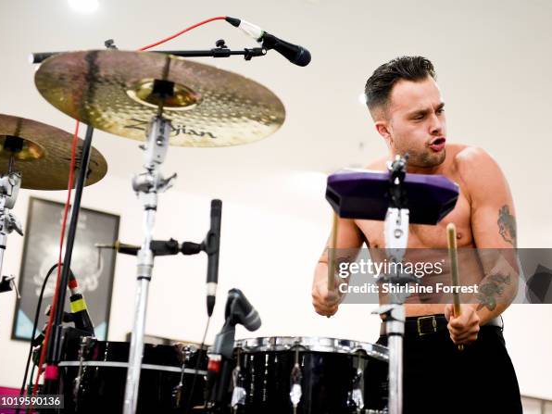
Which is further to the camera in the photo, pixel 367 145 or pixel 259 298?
pixel 259 298

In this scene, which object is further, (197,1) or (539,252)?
(539,252)

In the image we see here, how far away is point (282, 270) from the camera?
8226 mm

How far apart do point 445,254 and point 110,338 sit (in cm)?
497

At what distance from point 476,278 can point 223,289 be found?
5.60 m

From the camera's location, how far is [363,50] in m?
5.03

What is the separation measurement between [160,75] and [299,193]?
5929mm

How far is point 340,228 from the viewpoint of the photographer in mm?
2783

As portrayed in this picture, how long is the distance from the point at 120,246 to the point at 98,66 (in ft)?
1.61

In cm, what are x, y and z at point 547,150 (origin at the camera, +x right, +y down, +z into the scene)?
(254, -53, 645)

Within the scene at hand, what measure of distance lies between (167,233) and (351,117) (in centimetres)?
263

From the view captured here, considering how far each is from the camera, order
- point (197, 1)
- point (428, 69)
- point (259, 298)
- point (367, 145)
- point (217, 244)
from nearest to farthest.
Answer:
point (217, 244)
point (428, 69)
point (197, 1)
point (367, 145)
point (259, 298)

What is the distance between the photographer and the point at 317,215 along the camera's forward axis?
8445 mm

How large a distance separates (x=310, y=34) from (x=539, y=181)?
348 centimetres

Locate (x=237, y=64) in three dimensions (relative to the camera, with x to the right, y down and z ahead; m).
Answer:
(-0.30, -1.11, 5.39)

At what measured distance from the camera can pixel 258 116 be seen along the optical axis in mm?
2055

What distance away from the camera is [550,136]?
6.19m

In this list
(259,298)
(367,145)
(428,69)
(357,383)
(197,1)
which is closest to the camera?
(357,383)

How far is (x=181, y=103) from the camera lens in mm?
2071

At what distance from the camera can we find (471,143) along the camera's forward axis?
6.39 metres

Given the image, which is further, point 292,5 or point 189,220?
point 189,220

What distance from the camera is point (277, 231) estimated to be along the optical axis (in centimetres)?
841

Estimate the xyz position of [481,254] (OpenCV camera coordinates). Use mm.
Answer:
(711, 164, 2396)
